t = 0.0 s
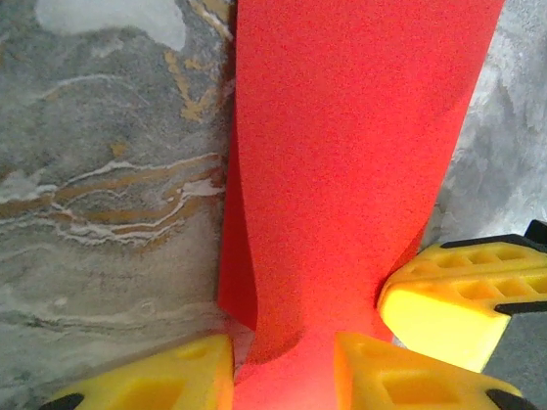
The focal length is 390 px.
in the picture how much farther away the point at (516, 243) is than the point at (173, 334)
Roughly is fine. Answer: About 3 inches
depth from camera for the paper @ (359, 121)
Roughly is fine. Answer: About 4 inches
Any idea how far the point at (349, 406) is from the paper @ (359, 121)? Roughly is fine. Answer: About 3 inches
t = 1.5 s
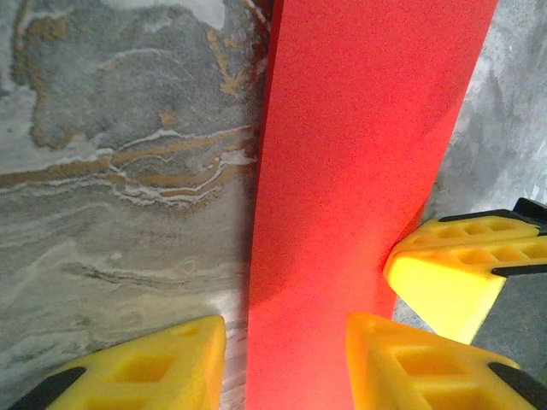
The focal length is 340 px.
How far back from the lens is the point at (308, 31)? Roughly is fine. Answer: About 3 inches
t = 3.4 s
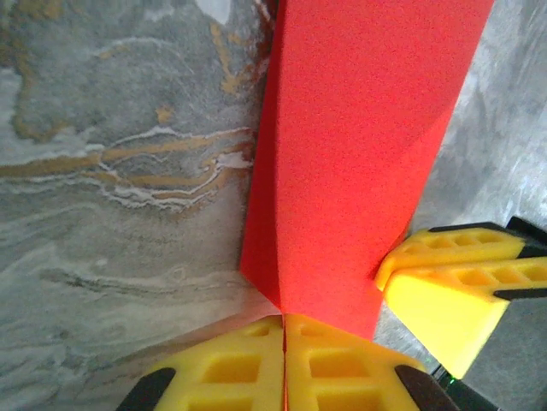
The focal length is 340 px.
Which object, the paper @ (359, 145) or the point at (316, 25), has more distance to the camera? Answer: The paper @ (359, 145)
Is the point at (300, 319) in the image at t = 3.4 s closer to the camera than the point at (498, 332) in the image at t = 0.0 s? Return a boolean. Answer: True
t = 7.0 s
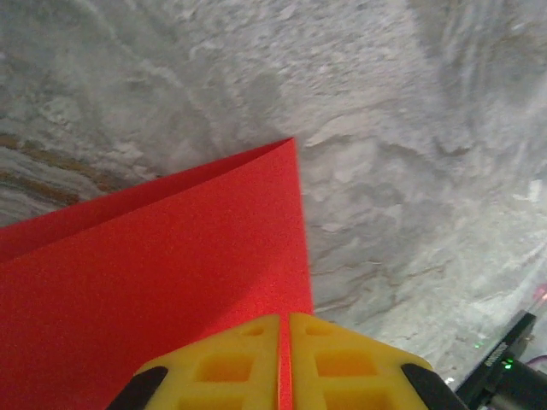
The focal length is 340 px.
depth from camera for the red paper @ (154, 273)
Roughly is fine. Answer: About 3 inches
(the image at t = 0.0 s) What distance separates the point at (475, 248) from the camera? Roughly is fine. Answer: About 6 inches
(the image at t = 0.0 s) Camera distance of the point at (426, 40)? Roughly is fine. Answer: About 4 inches
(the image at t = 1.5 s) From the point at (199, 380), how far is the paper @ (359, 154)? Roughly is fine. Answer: About 3 inches
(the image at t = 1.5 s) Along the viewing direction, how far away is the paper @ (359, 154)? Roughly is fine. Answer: About 4 inches
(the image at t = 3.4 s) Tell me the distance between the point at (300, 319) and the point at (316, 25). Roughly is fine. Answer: About 3 inches
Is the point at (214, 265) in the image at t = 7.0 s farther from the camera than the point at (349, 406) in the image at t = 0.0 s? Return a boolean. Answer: True
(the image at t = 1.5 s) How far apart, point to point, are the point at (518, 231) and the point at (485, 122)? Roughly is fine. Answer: About 2 inches
